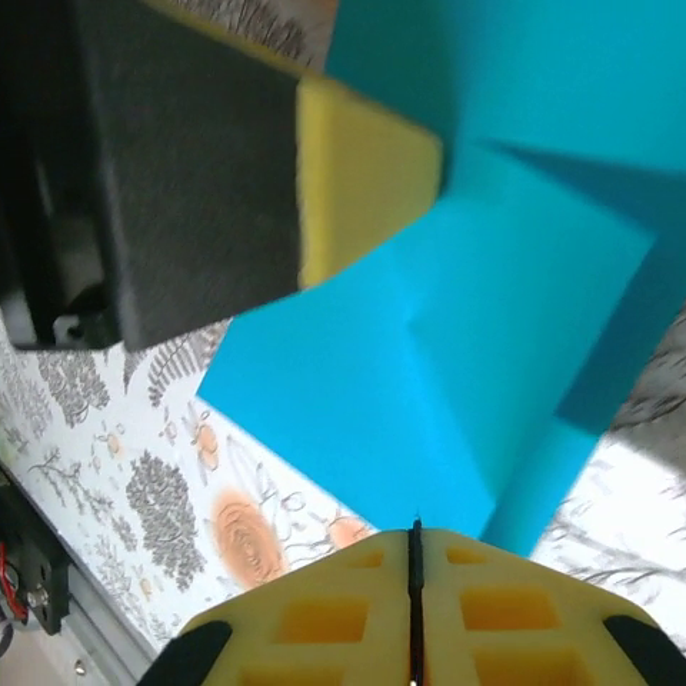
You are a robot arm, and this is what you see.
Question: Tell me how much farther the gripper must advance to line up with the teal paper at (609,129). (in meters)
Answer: 0.038 m

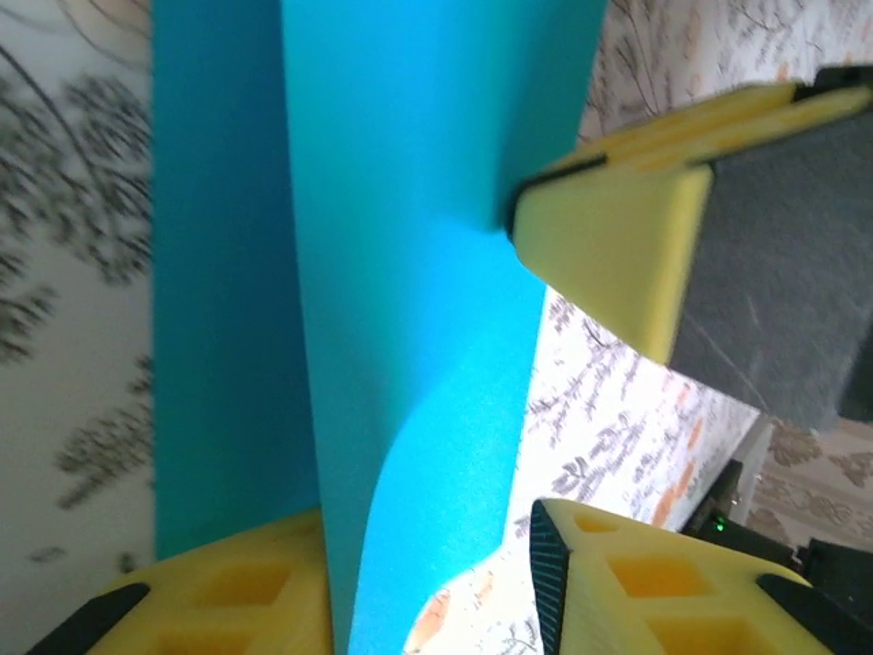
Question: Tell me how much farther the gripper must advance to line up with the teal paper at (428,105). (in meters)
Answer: 0.030 m

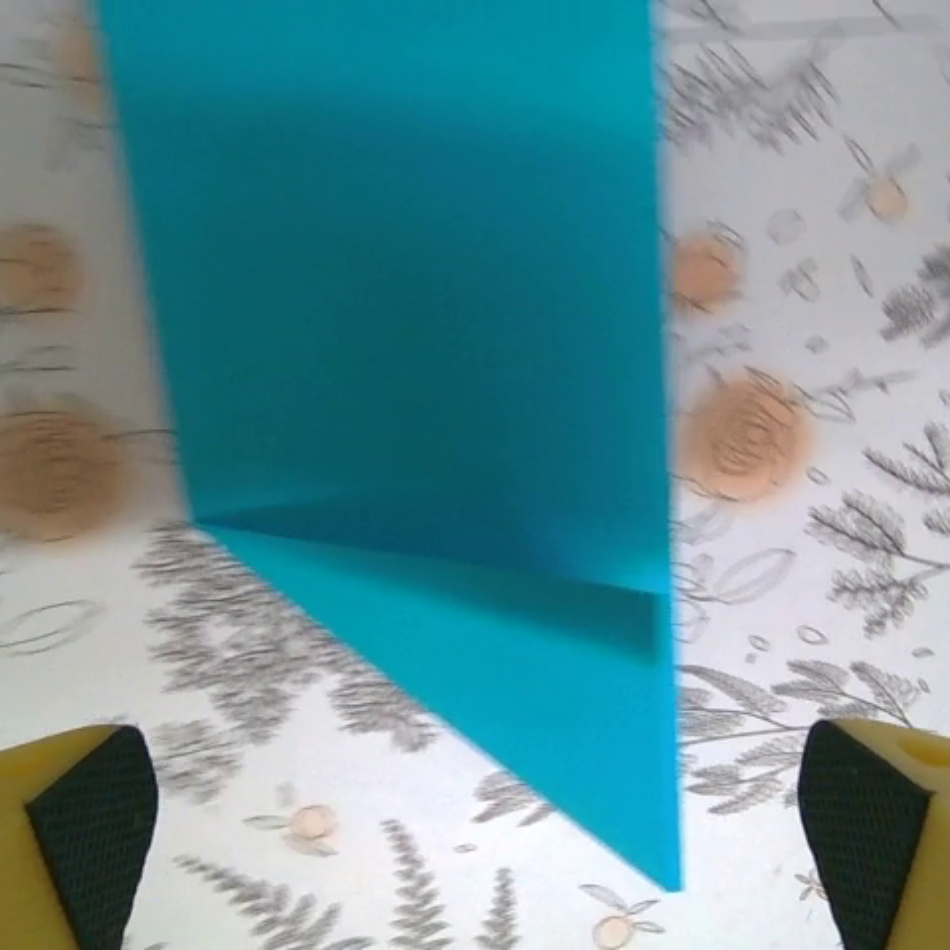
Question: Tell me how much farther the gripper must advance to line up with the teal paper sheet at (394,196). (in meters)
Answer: 0.099 m

